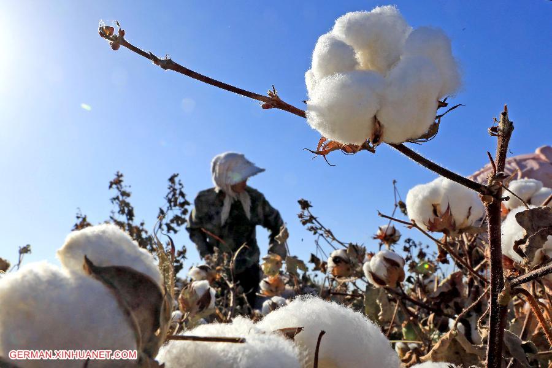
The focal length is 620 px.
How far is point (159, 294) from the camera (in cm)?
43.8
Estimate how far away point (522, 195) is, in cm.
93.6
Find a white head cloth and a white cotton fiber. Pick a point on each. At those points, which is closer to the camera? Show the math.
White head cloth: at (231, 176), depth ≈ 279.5 cm
White cotton fiber: at (107, 251), depth ≈ 44.1 cm
Compare the depths: 44.1 < 279.5
Answer: white cotton fiber
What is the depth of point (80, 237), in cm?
44.5
